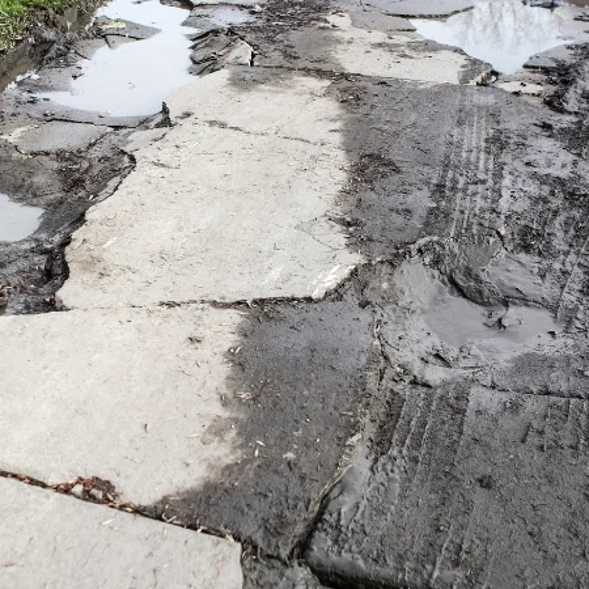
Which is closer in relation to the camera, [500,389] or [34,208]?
[500,389]

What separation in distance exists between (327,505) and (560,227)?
7.10 ft

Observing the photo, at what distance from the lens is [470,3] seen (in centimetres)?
728

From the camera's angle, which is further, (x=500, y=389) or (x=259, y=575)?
(x=500, y=389)

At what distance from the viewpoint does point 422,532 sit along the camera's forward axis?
2.48 metres

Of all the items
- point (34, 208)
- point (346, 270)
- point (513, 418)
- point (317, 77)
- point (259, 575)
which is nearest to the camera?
point (259, 575)

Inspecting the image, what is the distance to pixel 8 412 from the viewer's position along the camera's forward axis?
112 inches

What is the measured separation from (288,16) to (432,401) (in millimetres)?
4825

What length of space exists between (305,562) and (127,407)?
882 mm

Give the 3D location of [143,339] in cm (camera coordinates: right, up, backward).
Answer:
(-61, -18, -318)

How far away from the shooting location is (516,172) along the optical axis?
4.49 metres

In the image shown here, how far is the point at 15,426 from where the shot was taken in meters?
2.78

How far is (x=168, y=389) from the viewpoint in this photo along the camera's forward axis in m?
2.95

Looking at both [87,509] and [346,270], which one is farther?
[346,270]

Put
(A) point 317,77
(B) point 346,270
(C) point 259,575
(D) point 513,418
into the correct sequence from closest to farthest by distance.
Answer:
1. (C) point 259,575
2. (D) point 513,418
3. (B) point 346,270
4. (A) point 317,77

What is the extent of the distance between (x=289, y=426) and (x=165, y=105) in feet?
9.95

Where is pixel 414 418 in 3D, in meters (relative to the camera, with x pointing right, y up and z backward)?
(0.44, -0.45, -2.91)

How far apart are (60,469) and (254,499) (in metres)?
0.65

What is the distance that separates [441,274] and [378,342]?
67cm

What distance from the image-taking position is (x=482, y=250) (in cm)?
385

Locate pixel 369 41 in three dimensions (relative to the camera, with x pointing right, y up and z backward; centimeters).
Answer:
(61, 203, -629)

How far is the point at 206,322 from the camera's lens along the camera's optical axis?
3274 millimetres

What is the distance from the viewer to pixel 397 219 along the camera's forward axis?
4.01 metres
